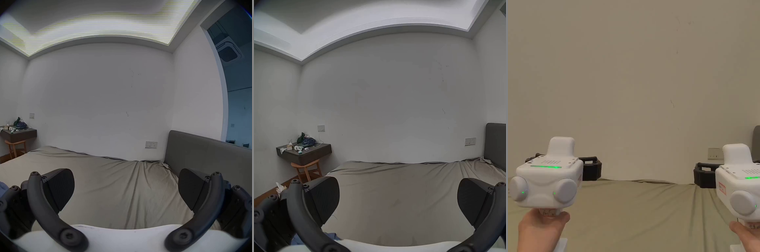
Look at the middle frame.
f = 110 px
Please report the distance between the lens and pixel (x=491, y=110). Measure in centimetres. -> I'd say 82.1 cm.
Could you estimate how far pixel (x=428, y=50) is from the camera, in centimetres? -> I'd estimate 107.7 cm.
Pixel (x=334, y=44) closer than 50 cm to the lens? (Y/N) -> N
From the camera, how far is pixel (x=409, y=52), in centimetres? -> It's about 115.0 cm away.
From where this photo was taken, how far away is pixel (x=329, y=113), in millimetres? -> 1538 mm from the camera.
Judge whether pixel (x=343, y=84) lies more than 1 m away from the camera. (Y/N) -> Y
